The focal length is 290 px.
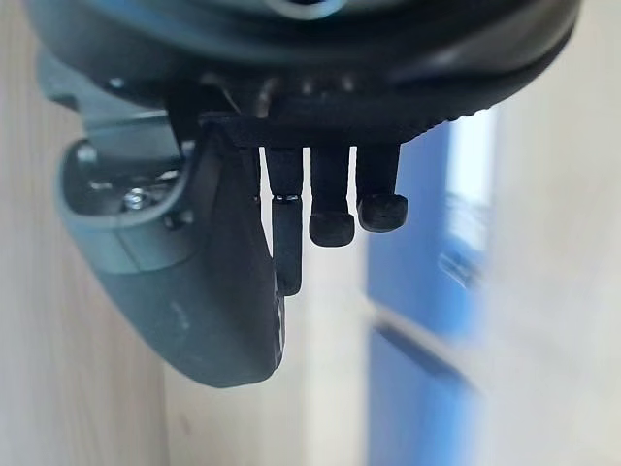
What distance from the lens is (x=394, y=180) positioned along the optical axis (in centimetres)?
12.9

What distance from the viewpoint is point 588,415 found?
18.6 cm

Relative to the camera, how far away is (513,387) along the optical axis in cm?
24.4

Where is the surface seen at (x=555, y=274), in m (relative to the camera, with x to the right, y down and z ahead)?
(0.174, 0.028, 0.211)

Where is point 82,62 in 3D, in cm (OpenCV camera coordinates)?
(-3.2, -2.3, 3.9)

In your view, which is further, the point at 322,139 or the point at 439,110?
the point at 322,139

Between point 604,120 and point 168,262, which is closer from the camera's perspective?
point 168,262

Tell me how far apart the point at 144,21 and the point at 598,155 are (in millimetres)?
250

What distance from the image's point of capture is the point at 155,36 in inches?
1.45

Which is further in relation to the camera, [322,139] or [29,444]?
[29,444]

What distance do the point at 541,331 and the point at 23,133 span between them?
0.435 meters

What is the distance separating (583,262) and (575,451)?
13.0 cm

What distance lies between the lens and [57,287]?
267 millimetres

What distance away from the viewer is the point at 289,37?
0.039m

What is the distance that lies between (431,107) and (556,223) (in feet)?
0.712

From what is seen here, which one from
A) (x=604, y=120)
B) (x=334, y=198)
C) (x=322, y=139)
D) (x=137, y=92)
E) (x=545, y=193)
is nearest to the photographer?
(x=137, y=92)

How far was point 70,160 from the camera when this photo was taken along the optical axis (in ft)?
0.158

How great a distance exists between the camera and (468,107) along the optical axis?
0.059 metres

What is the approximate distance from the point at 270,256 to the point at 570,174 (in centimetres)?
23.2

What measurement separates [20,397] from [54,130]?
22.8 cm

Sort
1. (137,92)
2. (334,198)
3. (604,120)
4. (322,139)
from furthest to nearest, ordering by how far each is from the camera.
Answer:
(604,120)
(334,198)
(322,139)
(137,92)

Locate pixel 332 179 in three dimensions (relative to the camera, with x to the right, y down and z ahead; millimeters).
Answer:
(7, -25, 128)

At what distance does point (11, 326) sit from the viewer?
0.221m
